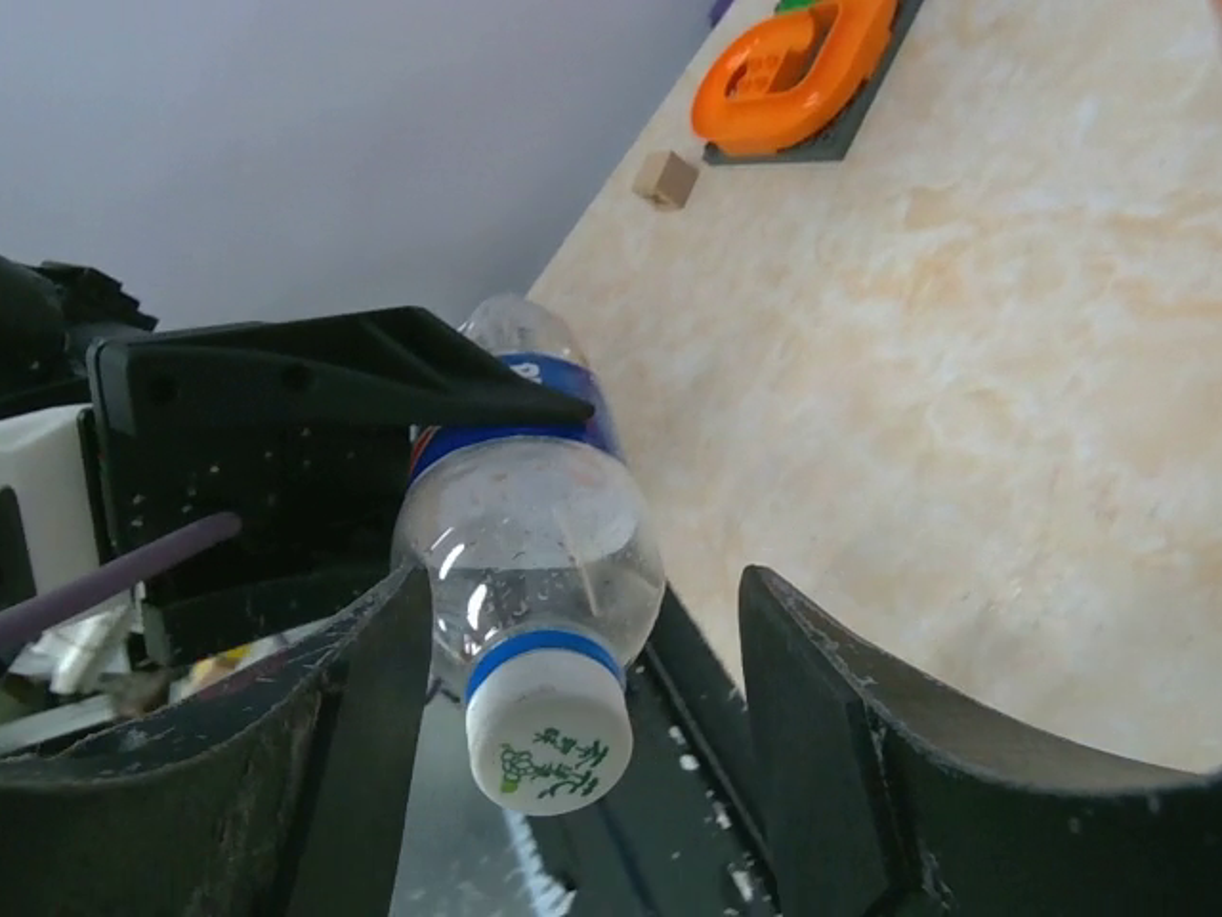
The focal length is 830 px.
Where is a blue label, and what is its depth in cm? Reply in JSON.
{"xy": [550, 371], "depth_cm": 26.6}
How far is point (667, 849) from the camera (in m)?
0.396
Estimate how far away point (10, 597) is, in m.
0.194
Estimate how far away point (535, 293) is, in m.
0.719
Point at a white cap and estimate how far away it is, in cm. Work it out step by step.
Pixel: (550, 725)
Endpoints: (532, 652), (564, 813)
Apparent span = sqrt((564 - 532)^2 + (813 - 652)^2) = 164 px
Real span ≈ 3.3 cm
Depth = focal length * real span / apparent span = 830 * 3.3 / 164 = 16.7 cm
